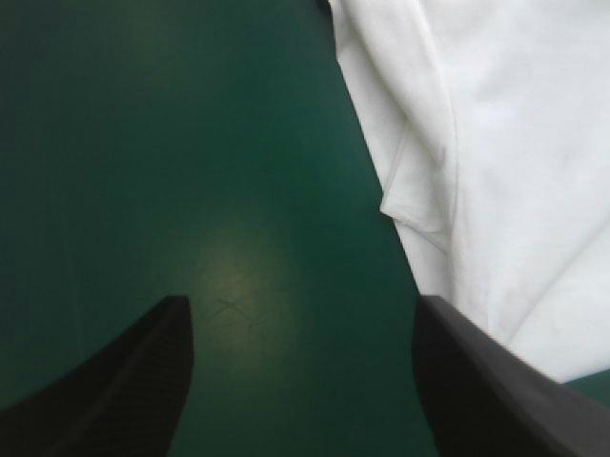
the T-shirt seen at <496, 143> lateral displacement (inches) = 4 to the right
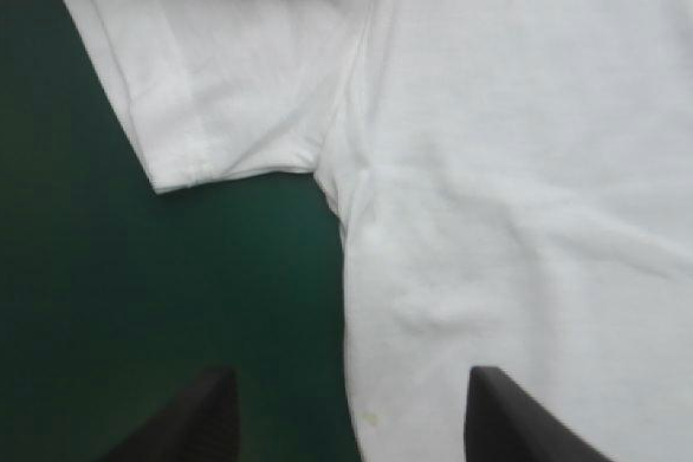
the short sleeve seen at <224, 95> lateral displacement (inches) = 2 to the left
